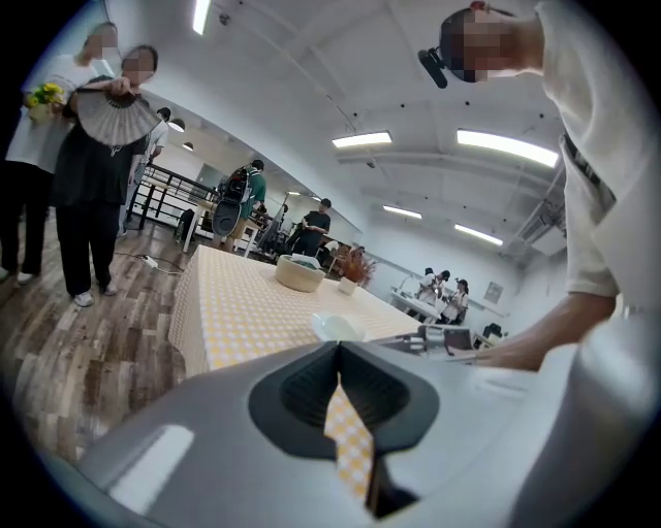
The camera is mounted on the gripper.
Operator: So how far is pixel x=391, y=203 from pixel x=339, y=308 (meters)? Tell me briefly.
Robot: Looks like 4.96 metres.
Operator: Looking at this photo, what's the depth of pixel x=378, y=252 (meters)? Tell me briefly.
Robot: Close to 5.23 metres.
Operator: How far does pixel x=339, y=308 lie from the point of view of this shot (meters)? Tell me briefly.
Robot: 0.57 metres or so.
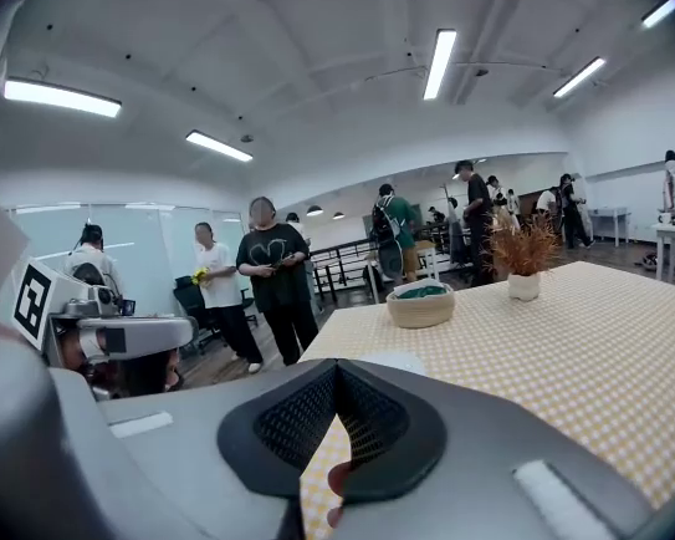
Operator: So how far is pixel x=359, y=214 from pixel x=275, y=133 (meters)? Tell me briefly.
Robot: Looks like 2.84 metres.
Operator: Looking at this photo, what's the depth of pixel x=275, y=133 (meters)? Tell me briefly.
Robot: Close to 3.26 metres.
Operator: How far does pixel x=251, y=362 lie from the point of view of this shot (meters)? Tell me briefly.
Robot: 1.82 metres or so.
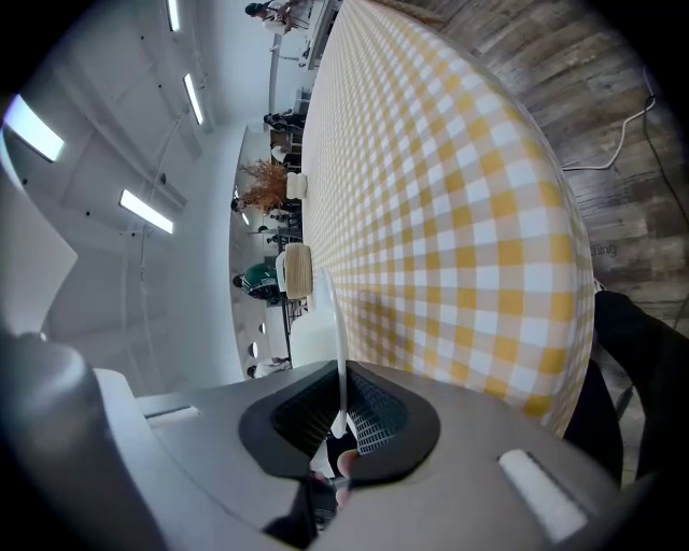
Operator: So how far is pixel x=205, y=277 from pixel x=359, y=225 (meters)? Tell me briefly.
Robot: Looks like 4.05 metres.
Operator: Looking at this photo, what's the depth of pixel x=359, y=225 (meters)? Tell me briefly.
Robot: Close to 0.18 metres.
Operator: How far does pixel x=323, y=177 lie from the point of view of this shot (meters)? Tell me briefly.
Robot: 0.34 metres or so.
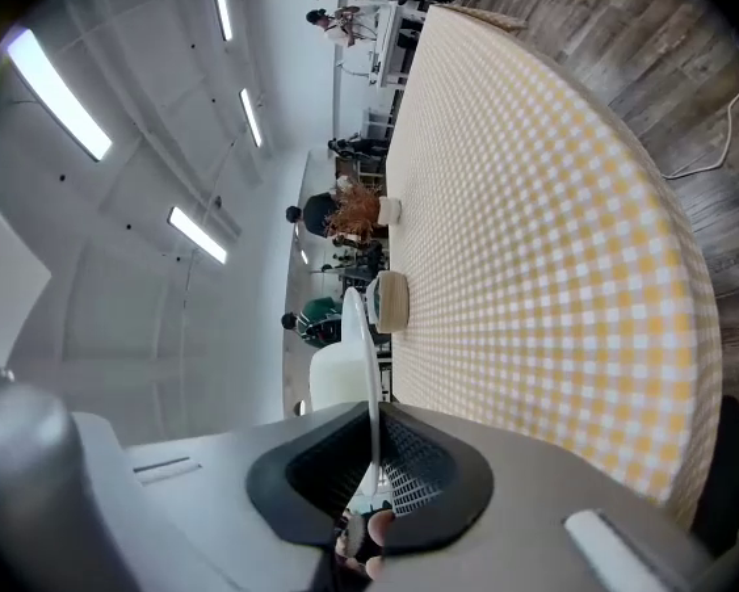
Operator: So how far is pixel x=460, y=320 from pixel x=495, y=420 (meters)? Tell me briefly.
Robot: Looks like 0.16 metres.
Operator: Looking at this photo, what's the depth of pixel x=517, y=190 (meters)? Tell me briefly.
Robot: Close to 0.18 metres.
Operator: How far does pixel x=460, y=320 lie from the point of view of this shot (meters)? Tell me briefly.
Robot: 0.31 metres or so.
